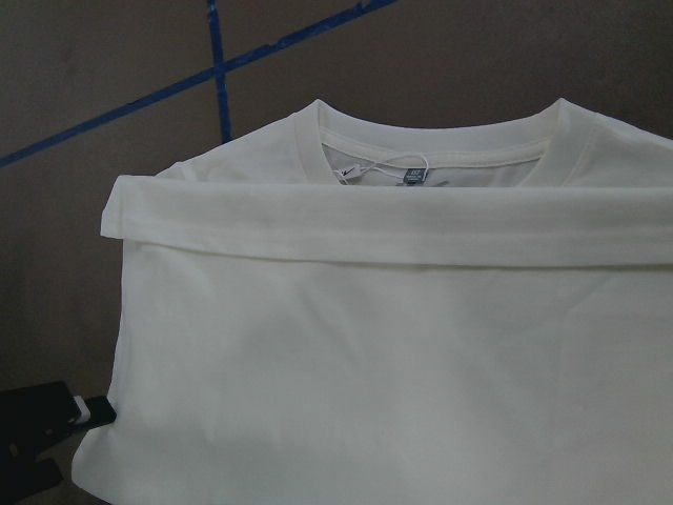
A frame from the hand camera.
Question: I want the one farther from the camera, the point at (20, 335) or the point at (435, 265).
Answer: the point at (20, 335)

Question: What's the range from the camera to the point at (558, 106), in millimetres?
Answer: 294 mm

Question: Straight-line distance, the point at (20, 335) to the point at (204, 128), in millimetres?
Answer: 268 mm

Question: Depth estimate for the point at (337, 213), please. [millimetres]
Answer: 339 mm

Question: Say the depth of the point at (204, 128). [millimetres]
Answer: 401 mm

